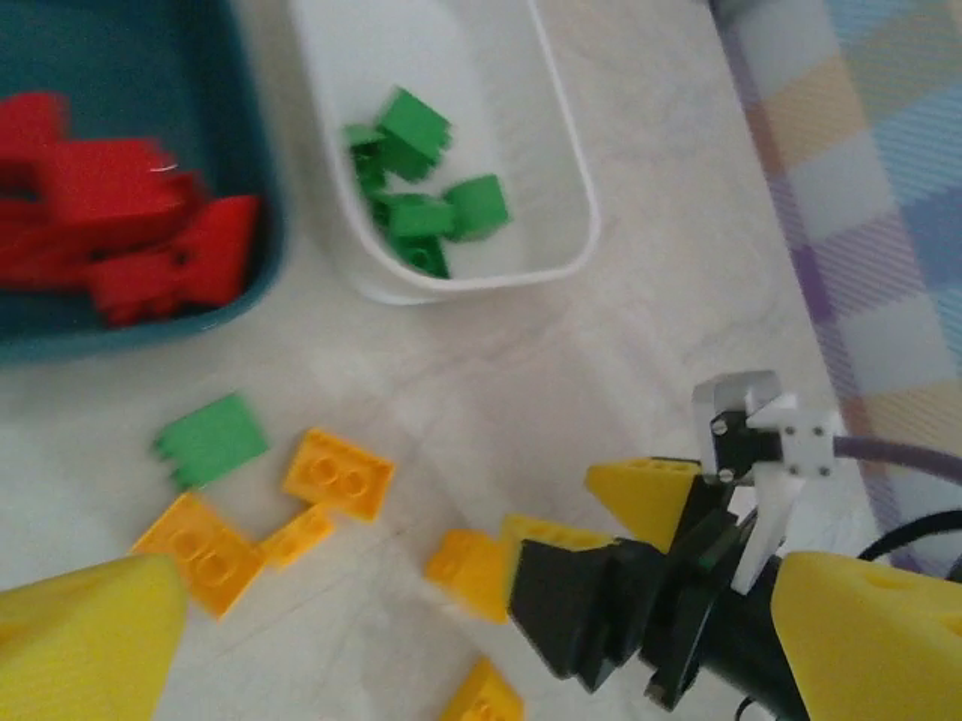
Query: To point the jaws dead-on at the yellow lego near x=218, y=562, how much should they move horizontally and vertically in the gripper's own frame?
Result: Left 0.109 m, down 0.115 m
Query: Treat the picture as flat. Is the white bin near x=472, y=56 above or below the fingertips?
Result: Above
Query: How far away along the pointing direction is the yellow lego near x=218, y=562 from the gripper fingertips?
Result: About 0.121 m
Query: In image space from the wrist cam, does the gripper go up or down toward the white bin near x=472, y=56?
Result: Up
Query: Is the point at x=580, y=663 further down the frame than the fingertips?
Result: Yep
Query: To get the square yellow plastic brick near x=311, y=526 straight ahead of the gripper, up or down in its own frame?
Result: Down
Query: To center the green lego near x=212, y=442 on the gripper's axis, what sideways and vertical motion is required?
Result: Left 0.118 m, down 0.077 m
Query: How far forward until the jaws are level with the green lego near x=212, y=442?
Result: About 0.155 m
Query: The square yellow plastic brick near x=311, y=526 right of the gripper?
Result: Nope
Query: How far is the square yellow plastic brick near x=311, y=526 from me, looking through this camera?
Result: About 0.273 m
